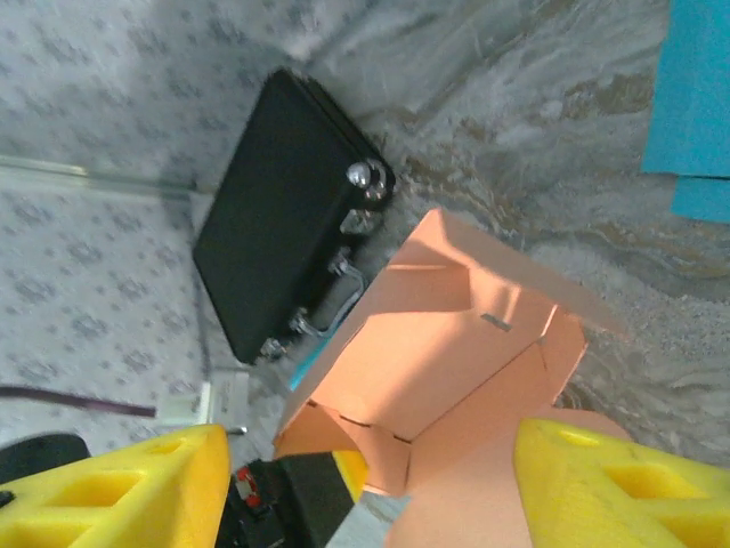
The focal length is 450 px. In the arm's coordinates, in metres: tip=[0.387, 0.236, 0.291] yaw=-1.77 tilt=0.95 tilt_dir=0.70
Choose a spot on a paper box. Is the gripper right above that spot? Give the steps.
Paper box: at (462, 341)
Going straight down, the gripper lands at: (688, 351)
Offset right in the image ≈ -0.088 m
Offset up in the image ≈ 0.011 m
Image right, in the arm's axes = (cos(yaw), sin(yaw)) = (cos(-1.77), sin(-1.77)) = (-0.198, -0.980)
Image up, in the arm's axes = (-sin(yaw), cos(yaw)) = (0.980, -0.198)
Move = offset right · image right + offset up · image up = -0.088 · (-0.198, -0.980) + 0.011 · (0.980, -0.198) = (0.028, 0.084) m
Target = tip + move = (0.387, 0.236) + (0.028, 0.084) = (0.415, 0.320) m
Distance to move = √(0.028² + 0.084²) = 0.089 m
Lined up (within 0.02 m)? 0.089 ≥ 0.02, so no
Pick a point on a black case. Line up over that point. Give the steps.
Black case: at (308, 185)
Going straight down, the gripper lands at: (688, 351)
Offset right in the image ≈ -0.280 m
Offset up in the image ≈ 0.155 m
Image right, in the arm's axes = (cos(yaw), sin(yaw)) = (cos(-1.77), sin(-1.77)) = (-0.198, -0.980)
Image up, in the arm's axes = (-sin(yaw), cos(yaw)) = (0.980, -0.198)
Move = offset right · image right + offset up · image up = -0.280 · (-0.198, -0.980) + 0.155 · (0.980, -0.198) = (0.207, 0.244) m
Target = tip + move = (0.387, 0.236) + (0.207, 0.244) = (0.594, 0.480) m
Distance to move = √(0.207² + 0.244²) = 0.320 m
Already lined up (within 0.02 m)? 0.320 ≥ 0.02, so no
